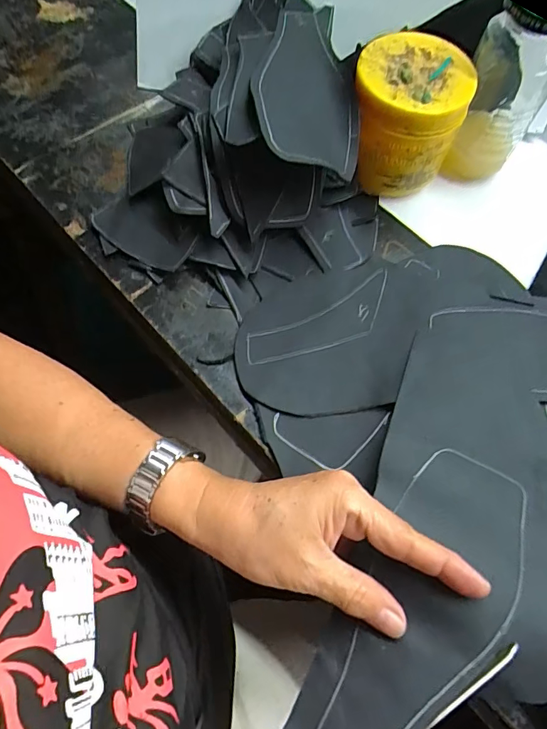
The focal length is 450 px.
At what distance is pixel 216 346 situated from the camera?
34.6 centimetres

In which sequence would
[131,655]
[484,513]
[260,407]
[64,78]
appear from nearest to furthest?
[131,655] < [484,513] < [260,407] < [64,78]

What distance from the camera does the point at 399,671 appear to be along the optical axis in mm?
226

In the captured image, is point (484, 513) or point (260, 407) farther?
point (260, 407)

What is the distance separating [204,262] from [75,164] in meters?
0.176

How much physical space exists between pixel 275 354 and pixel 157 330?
0.094 m

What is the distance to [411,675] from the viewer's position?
225 millimetres

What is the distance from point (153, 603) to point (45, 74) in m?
0.514

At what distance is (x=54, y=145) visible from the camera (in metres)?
0.430

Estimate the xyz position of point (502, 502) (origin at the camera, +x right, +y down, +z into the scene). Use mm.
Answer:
(137, 83, 268)

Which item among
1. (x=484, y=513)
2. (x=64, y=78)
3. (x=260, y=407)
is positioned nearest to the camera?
(x=484, y=513)

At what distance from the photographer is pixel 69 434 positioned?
0.886 feet

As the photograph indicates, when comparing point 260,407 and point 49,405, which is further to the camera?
point 260,407

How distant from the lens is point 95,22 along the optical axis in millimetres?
510

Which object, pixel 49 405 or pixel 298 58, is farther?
pixel 298 58

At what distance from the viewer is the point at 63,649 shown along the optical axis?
0.562 ft

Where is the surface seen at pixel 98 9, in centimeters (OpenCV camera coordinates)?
(-19.5, -39.6, 50.1)

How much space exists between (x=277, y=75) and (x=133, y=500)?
32.0 cm

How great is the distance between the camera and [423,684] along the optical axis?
22.2 cm

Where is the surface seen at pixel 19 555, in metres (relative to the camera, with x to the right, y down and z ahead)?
(-0.097, 0.073, 0.171)

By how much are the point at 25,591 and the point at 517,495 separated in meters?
0.261

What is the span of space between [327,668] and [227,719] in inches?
5.57

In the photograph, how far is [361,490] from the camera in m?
0.241
